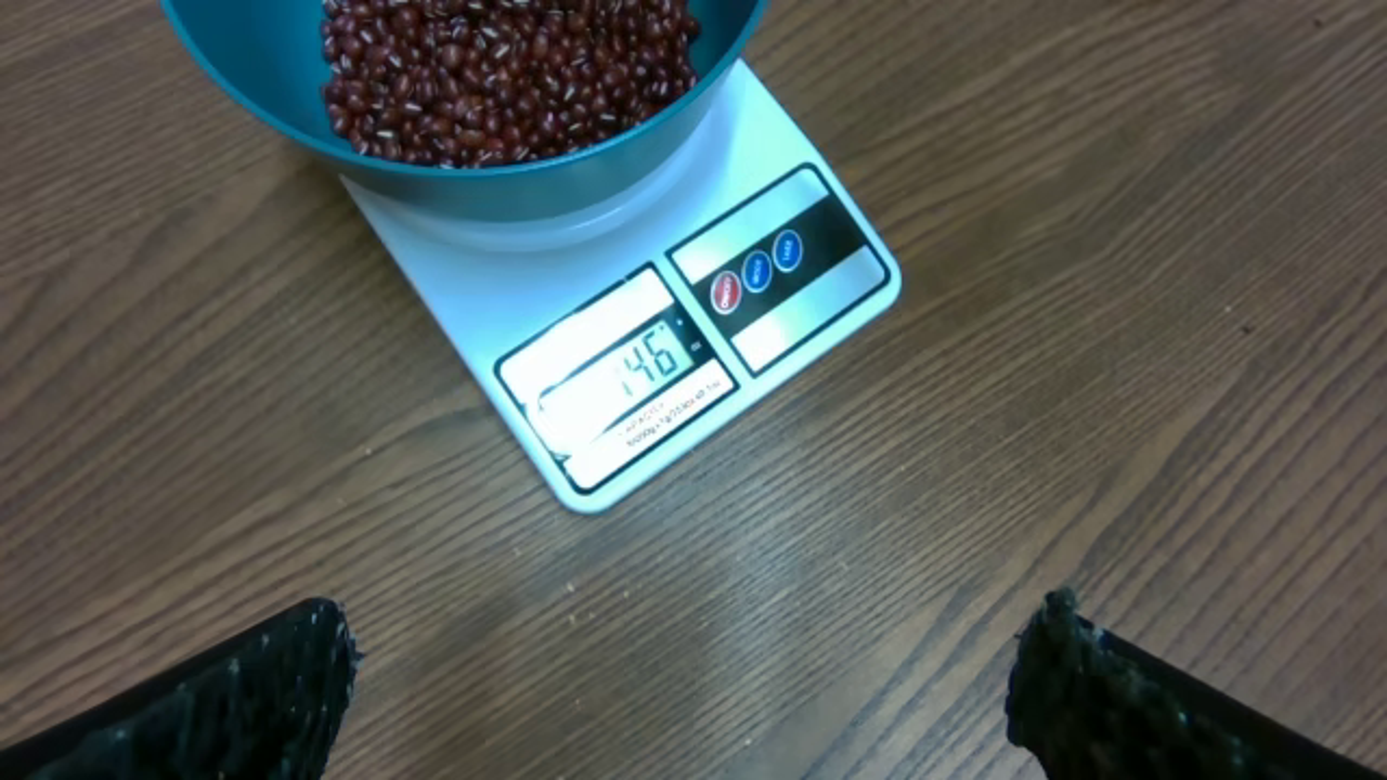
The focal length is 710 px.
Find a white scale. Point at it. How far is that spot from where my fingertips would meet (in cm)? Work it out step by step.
Where the fingertips would meet: at (689, 641), depth ≈ 9.5 cm
White scale: at (638, 310), depth ≈ 24.9 cm
Ahead = object depth - fingertip depth = 24.9 - 9.5 = 15.4 cm
Right of the fingertips ≈ -2.0 cm
Down from the fingertips ≈ -6.2 cm
Total distance = √(ahead² + right² + down²) = √(15.4² + (-2.0)² + (-6.2)²) = 16.7 cm
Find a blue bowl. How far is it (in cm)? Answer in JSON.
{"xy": [252, 42], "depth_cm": 20.4}
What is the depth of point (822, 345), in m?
0.26
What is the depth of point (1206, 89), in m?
0.31
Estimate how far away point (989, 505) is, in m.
0.26
